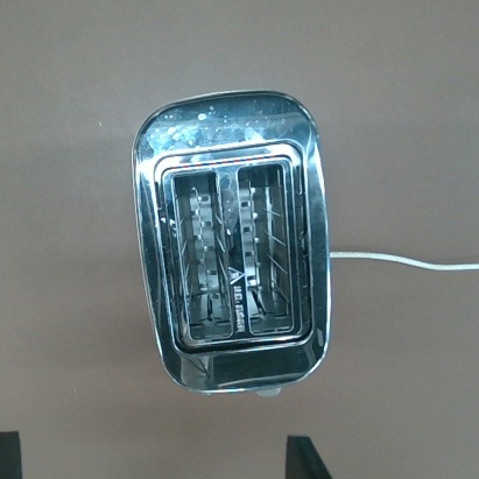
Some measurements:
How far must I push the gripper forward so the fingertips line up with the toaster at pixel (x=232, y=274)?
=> 21.5 centimeters more.
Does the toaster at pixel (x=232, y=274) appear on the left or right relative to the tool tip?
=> Right, judging by the image.
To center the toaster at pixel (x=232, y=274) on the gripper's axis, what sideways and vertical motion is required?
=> It's 5.0 centimeters to the right and 4.1 centimeters up in the gripper's frame.
